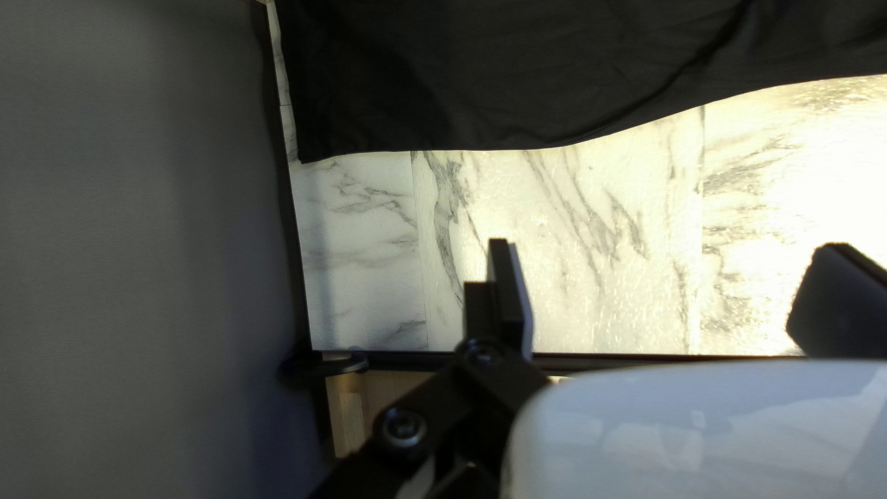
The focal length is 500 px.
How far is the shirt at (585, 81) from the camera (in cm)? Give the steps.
Real size ~ 53.6 cm
Endpoints: (289, 81), (809, 81)
Size in the image = 809 - 289 = 520 px
Depth = focal length * real size / size in the image = 500 * 53.6 / 520 = 51.5 cm
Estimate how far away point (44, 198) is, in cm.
36.0
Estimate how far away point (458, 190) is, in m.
0.566
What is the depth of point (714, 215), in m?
0.510
